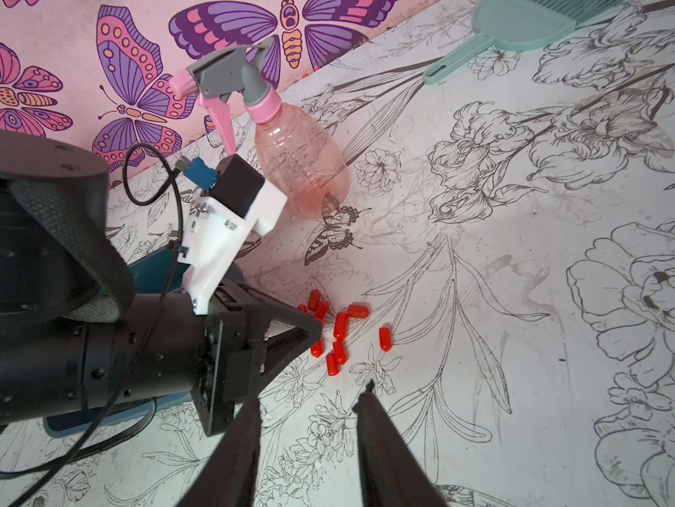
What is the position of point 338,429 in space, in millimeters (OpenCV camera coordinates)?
(-1, 135, 239)

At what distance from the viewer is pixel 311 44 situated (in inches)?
18.49

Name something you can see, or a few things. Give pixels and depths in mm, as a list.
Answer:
- mint-green brush (526, 22): 334 mm
- pink spray bottle (302, 167): 275 mm

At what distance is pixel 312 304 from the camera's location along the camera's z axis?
11.30 inches

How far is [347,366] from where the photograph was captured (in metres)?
0.257

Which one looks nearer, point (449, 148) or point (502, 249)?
point (502, 249)

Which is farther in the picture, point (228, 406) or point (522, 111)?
point (522, 111)

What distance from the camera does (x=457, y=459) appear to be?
207 mm

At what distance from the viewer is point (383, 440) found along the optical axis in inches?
2.96

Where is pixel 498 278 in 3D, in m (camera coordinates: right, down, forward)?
(0.127, 0.019, 0.245)

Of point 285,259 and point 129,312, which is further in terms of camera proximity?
point 285,259

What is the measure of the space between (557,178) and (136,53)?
0.597 meters

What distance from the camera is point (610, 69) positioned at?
285 mm

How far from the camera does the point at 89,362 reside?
119 mm

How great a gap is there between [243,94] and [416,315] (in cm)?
22.7

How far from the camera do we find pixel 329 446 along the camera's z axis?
0.774 ft

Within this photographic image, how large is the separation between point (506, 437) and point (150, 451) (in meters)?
0.335

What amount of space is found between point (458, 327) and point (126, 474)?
1.203 feet
